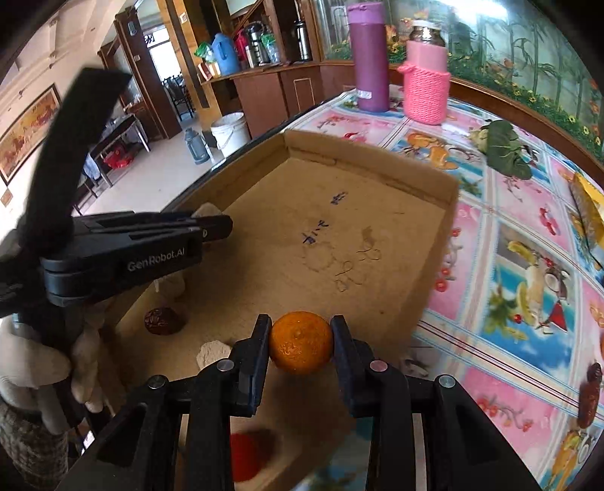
(1) Taking depth into account, what's the distance between the surface at (185, 351) and the surface at (173, 172)?
Solution: Estimated: 236.8 centimeters.
(2) Next: the surface at (460, 141) or the surface at (133, 248), which is closer to the camera?
Solution: The closer one is the surface at (133, 248).
(3) What depth would a depth sensor at the camera report for the surface at (185, 351)?
Solution: 14.6 centimeters or so.
(4) how far the surface at (133, 248) from the surface at (243, 425)
Solution: About 11.7 centimeters apart.
(5) Compare the surface at (243, 425) with the surface at (173, 172): which one is closer to the camera?
Solution: The surface at (243, 425) is closer to the camera.
(6) How far off is the surface at (420, 439) from whoever took this picture?
Solution: Approximately 9.1 centimeters.
